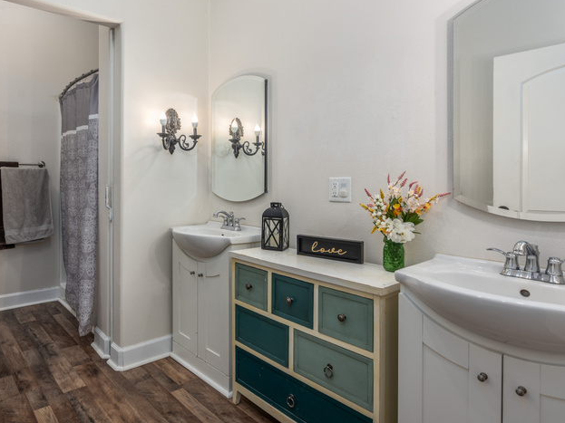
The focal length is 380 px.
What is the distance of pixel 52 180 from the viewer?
3213mm

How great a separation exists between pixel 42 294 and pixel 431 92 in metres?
3.45

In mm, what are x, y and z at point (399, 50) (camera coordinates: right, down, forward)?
(497, -720, 1756)

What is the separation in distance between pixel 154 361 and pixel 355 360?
4.68ft

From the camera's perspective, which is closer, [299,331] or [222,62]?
[299,331]

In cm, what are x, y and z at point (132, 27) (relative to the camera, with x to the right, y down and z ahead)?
(-92, -114, 214)

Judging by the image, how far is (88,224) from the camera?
246 centimetres

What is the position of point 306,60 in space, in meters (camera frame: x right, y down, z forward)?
(0.11, -0.83, 2.07)

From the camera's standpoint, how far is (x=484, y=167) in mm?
1594

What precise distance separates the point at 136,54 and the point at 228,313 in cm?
163

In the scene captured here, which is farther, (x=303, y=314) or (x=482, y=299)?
(x=303, y=314)

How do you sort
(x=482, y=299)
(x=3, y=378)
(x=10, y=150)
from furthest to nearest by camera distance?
(x=10, y=150) > (x=3, y=378) > (x=482, y=299)

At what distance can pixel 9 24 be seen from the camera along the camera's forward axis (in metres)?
2.81

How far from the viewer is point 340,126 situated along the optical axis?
6.43 feet

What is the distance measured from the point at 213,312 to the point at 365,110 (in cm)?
134

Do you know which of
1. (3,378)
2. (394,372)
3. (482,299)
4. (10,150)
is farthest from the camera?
(10,150)

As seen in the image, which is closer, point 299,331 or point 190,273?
point 299,331

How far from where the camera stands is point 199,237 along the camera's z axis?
2086 mm

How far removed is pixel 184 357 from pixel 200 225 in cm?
83

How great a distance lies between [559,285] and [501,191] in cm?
36

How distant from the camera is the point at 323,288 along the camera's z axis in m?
1.62

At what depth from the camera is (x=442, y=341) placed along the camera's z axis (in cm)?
137

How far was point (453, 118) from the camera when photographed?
5.37 feet
